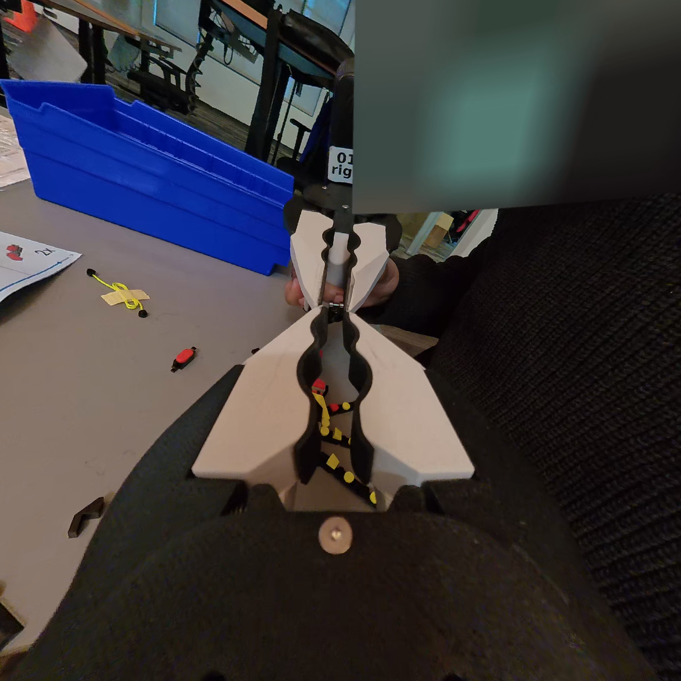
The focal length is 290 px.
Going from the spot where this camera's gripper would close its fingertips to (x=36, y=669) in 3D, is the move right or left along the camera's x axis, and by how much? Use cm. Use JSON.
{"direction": "left", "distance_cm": 4.2}

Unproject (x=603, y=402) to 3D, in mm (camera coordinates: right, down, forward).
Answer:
(134, 31, 145)

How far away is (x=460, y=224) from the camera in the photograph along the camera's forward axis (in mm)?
4464

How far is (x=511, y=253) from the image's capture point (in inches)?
9.85

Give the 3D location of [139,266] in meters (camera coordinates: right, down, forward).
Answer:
(-0.219, -0.081, 0.312)

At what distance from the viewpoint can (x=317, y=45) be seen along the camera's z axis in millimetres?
1164

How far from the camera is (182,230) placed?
0.358m

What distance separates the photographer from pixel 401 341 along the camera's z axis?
1.790 feet

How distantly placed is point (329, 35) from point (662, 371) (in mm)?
1664

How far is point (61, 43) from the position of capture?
6.477 ft

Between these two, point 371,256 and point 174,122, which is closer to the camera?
point 371,256

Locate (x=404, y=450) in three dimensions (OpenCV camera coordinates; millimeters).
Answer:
(16, 27, 69)

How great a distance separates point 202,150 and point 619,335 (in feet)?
1.890

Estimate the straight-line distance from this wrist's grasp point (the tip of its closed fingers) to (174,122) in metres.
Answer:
0.499

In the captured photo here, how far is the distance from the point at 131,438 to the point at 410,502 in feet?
0.653

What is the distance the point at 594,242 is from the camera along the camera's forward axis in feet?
0.580

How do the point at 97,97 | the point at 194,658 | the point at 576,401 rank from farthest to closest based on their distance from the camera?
the point at 97,97, the point at 576,401, the point at 194,658

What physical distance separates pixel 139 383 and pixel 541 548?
24.8cm

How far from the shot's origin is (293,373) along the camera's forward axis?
0.304ft

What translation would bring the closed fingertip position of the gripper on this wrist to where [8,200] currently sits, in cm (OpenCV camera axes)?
(-34.5, -13.1, 14.4)

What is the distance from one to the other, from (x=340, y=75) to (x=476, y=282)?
0.674 ft

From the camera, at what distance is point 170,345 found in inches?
9.93

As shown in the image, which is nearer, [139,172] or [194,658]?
[194,658]

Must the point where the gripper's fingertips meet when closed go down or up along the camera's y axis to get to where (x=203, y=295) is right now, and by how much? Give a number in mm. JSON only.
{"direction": "up", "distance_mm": 37}

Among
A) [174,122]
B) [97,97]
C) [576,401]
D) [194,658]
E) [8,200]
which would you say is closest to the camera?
[194,658]

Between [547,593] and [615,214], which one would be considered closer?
[547,593]

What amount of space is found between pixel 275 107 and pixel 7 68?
1813mm
